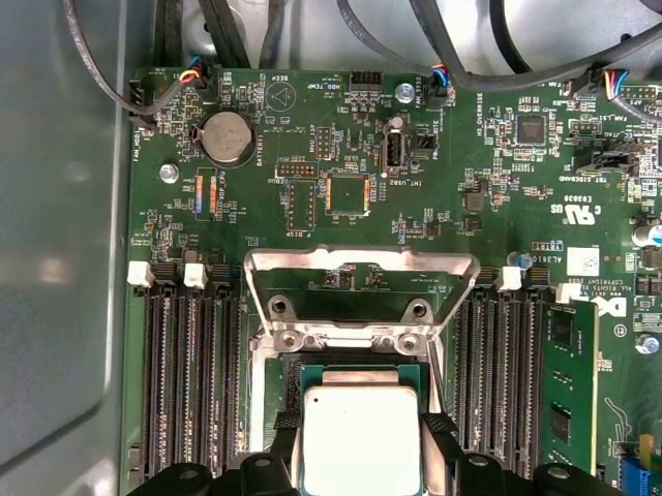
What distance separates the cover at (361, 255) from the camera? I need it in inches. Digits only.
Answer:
6.5
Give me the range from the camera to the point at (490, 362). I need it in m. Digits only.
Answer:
0.161
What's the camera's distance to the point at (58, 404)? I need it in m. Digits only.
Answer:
0.130
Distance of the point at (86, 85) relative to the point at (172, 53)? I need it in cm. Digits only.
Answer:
5.5
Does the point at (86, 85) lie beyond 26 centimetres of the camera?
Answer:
No.
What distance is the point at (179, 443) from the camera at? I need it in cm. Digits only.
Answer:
16.1
